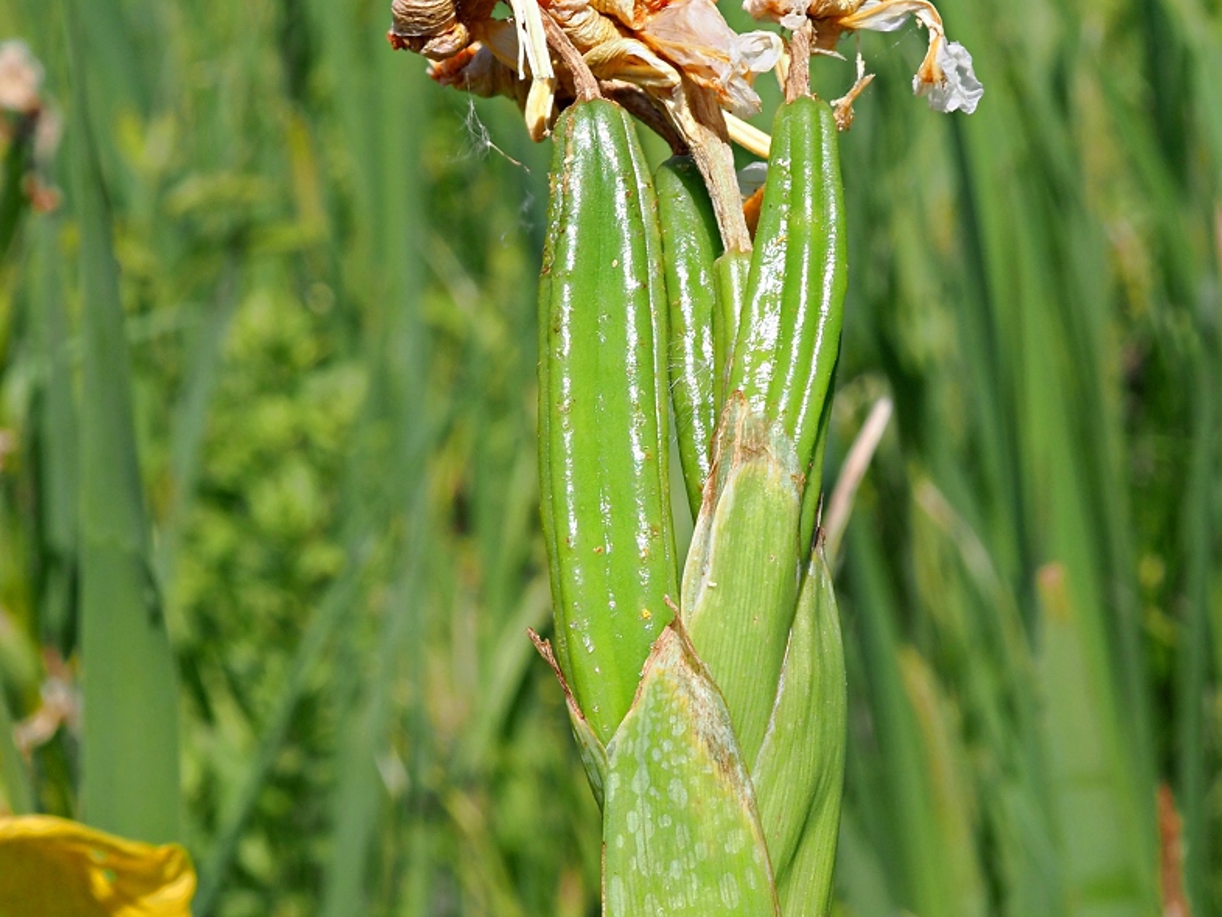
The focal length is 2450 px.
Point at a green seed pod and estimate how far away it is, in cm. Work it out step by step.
Pixel: (600, 409)
Edge pixels: (596, 101), (607, 739)
Size in the image = √((607 − 596)² + (739 − 101)²) = 638 px
Real size ≈ 5.3 cm
Distance = focal length × real size ÷ size in the image = 2450 × 5.3 ÷ 638 = 20.4 cm
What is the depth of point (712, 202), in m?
0.219
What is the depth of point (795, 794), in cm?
20.0
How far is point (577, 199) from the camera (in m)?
0.205
